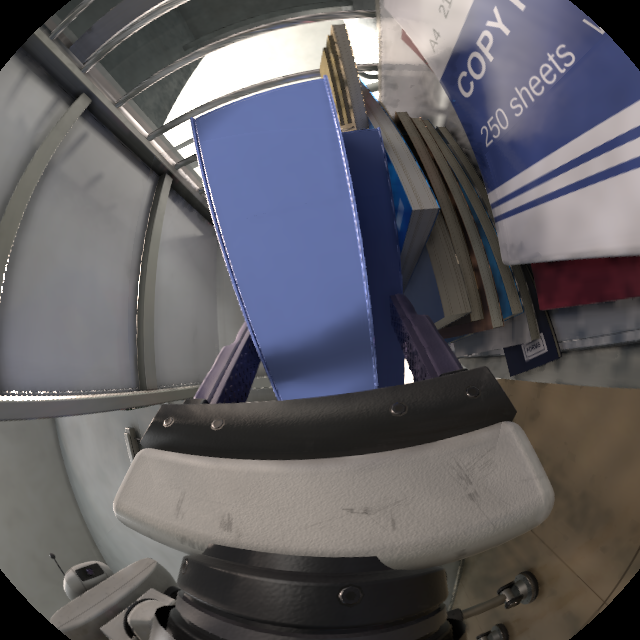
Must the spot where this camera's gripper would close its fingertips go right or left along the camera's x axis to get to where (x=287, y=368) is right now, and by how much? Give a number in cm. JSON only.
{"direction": "left", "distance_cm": 1.9}

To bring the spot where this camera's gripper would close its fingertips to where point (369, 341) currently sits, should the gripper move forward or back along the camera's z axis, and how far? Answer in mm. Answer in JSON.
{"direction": "back", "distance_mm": 44}

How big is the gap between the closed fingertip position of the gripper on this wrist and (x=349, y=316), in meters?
0.051

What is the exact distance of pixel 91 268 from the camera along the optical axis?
0.248 meters

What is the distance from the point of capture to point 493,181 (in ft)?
0.350

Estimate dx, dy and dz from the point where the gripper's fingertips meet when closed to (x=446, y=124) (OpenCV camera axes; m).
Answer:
(0.123, -0.195, 0.013)

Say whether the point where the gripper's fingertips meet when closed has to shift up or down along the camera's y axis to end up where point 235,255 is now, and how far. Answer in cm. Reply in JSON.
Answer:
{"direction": "up", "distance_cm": 2.6}

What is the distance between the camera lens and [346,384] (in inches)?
4.79

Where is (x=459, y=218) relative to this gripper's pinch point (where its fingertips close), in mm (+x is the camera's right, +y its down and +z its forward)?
(103, -77, 1)

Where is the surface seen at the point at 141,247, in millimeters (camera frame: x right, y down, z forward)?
(-338, -137, 363)

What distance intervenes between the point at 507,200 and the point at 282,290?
0.136m

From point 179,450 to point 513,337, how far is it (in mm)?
202

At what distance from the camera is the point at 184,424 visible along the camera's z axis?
2.50 inches

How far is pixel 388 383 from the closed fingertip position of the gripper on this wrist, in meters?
0.117

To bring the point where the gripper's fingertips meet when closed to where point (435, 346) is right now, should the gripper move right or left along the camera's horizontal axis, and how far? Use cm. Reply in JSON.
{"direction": "right", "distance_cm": 4.4}

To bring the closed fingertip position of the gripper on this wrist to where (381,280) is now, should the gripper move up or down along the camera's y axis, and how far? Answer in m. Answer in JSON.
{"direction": "up", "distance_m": 0.030}

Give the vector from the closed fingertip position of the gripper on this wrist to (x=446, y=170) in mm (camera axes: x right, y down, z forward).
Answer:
(102, -125, 5)

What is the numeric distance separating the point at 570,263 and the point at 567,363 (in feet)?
0.208

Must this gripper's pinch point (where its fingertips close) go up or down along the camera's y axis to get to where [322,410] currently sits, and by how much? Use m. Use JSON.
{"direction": "down", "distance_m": 0.023}

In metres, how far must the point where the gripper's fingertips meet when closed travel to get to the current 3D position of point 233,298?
0.578
